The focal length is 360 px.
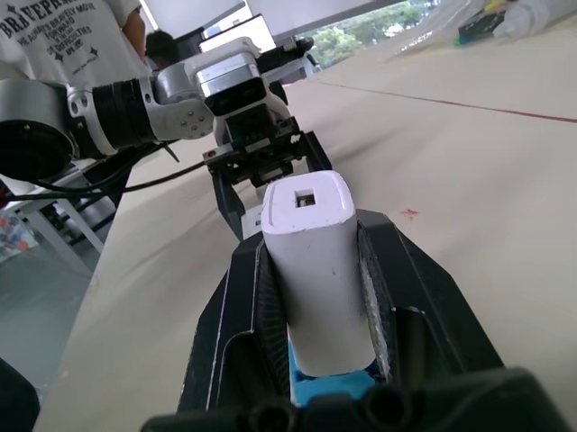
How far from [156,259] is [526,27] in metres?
0.495

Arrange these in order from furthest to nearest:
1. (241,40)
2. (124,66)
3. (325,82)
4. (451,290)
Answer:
(124,66)
(325,82)
(241,40)
(451,290)

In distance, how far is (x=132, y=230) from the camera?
400 millimetres

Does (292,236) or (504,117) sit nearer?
(292,236)

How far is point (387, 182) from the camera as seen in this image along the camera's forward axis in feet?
0.917

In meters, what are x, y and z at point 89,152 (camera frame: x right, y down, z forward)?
(-0.177, -0.058, 0.323)

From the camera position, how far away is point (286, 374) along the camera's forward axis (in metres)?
0.071

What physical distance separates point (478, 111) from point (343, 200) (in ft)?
0.999

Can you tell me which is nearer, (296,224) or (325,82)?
(296,224)

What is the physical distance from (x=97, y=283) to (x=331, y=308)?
30.3 cm

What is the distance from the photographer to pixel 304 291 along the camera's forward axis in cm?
8.4

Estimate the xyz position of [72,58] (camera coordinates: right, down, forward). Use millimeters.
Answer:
(-586, -439, 976)

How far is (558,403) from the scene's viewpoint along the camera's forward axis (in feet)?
0.384

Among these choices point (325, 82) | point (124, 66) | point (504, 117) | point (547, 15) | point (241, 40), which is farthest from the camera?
point (124, 66)

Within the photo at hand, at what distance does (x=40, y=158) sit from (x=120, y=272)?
11.8 cm

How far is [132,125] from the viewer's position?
0.313 metres

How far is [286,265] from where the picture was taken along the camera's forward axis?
0.269ft

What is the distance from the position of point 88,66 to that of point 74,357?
3.286 feet

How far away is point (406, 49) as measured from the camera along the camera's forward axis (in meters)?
0.586

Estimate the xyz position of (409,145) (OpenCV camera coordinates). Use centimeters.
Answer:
(11.4, -6.4, 32.0)

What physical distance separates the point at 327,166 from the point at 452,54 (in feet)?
1.210

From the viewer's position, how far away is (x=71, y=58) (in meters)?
0.976

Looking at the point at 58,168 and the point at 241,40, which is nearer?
the point at 241,40
